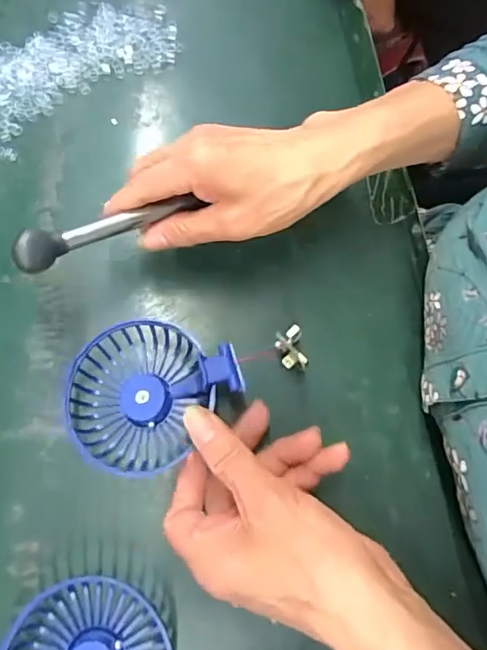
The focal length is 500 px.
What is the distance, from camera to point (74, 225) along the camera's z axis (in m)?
0.37

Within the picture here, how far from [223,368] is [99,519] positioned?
4.71 inches

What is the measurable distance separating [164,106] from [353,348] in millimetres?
241

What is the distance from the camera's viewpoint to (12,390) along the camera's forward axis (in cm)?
33.1

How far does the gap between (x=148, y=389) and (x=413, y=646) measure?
0.18m

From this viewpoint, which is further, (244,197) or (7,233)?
(7,233)

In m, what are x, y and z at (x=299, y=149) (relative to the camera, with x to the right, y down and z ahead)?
(0.031, -0.103, 0.275)

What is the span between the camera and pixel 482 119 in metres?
0.31

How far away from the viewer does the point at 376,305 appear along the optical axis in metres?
0.36

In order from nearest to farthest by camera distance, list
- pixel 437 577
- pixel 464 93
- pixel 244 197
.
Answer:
pixel 244 197 < pixel 464 93 < pixel 437 577

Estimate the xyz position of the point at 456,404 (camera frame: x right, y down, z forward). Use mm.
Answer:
(113, 36, 294)

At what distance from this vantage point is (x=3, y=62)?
37.0cm

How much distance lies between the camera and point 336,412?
1.163ft

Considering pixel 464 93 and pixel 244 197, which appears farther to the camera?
pixel 464 93

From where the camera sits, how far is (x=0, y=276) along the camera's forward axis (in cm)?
34.7

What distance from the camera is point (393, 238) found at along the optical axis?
0.38 meters

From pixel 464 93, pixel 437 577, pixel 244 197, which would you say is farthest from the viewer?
pixel 437 577

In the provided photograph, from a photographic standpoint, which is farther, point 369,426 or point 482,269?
point 369,426

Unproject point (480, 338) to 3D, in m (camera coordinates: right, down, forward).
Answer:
(0.121, 0.002, 0.277)

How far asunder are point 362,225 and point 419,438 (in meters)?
0.15

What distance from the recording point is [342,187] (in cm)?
28.6

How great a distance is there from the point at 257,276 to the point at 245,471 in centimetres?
14.0

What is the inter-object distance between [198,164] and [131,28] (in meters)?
0.23
